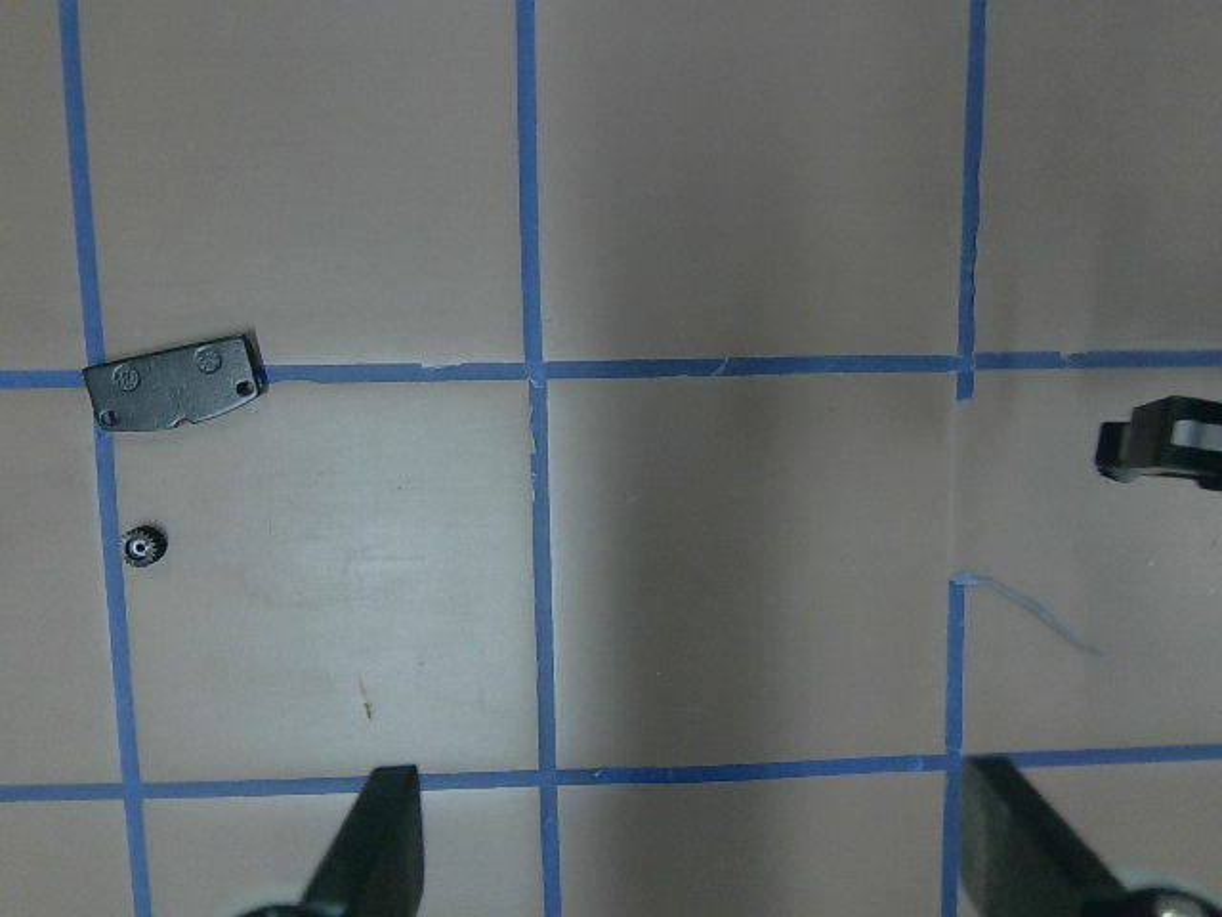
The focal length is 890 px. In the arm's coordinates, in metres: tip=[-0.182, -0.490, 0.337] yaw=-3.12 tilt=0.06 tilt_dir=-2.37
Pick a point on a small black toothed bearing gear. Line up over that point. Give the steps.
Small black toothed bearing gear: pixel (146, 539)
Where the gripper would land: (618, 518)
Offset right in the image ≈ -0.259 m
Offset up in the image ≈ -0.004 m
Image right, in the arm's axes = (cos(yaw), sin(yaw)) = (cos(-3.12), sin(-3.12)) = (-1.000, -0.022)
Image up, in the arm's axes = (-sin(yaw), cos(yaw)) = (0.022, -1.000)
Move = offset right × image right + offset up × image up = -0.259 × (-1.000, -0.022) + (-0.004) × (0.022, -1.000) = (0.259, 0.010) m
New position = tip + move = (-0.182, -0.490) + (0.259, 0.010) = (0.077, -0.480) m
Distance to move = √(0.259² + 0.010²) = 0.259 m
Lined up before moving (within 0.02 m)? 0.259 ≥ 0.02, so no
